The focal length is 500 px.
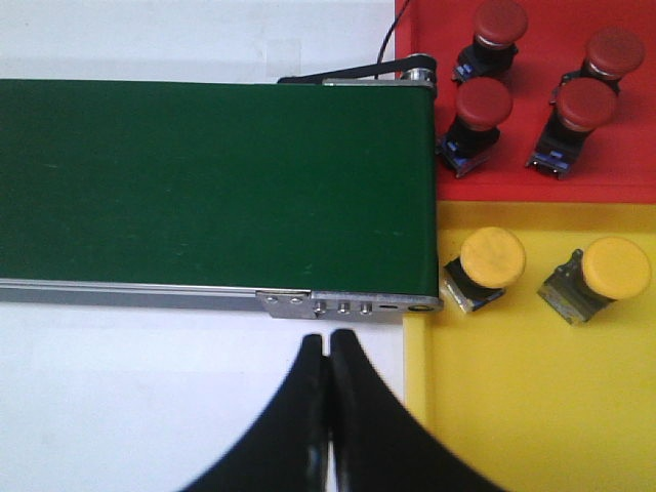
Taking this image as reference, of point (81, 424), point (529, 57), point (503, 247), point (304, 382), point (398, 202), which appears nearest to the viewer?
point (304, 382)

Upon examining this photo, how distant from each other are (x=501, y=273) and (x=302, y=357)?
0.22m

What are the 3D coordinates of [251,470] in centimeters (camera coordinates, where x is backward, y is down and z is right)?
(-6.5, 3.0, -0.9)

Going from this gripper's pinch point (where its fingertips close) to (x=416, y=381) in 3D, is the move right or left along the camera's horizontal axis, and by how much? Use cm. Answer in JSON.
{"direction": "right", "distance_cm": 5.5}

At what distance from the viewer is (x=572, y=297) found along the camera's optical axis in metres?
0.33

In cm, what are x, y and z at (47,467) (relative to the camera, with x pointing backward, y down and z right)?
(-33.9, 15.6, -18.5)

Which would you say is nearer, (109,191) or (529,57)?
(109,191)

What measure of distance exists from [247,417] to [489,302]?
0.19m

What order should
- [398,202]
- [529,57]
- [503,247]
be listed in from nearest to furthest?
[503,247]
[398,202]
[529,57]

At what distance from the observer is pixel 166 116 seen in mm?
351

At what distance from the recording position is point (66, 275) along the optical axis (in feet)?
1.03

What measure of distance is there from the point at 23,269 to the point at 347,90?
23.9 centimetres

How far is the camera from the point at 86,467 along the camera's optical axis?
339mm

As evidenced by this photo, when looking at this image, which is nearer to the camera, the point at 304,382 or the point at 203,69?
the point at 304,382

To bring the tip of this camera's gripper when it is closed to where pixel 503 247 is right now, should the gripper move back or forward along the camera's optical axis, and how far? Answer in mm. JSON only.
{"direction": "forward", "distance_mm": 183}

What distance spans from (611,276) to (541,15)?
0.902ft

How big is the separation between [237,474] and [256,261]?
24.9 cm

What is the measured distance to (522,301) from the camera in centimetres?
36.3

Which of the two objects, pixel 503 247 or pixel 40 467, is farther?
pixel 40 467

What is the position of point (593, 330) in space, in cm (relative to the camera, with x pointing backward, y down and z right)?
(-35.4, 6.7, 18.7)

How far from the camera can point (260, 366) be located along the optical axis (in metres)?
0.36

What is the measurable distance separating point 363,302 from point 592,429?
0.578ft

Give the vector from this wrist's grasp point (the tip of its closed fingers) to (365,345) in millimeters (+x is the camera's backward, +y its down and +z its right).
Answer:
(-244, 48, 26)

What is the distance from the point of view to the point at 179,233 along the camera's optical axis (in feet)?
1.05

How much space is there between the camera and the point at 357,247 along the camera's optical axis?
31.2cm

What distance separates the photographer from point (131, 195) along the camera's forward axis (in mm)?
331

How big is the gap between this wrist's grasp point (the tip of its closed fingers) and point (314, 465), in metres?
0.05
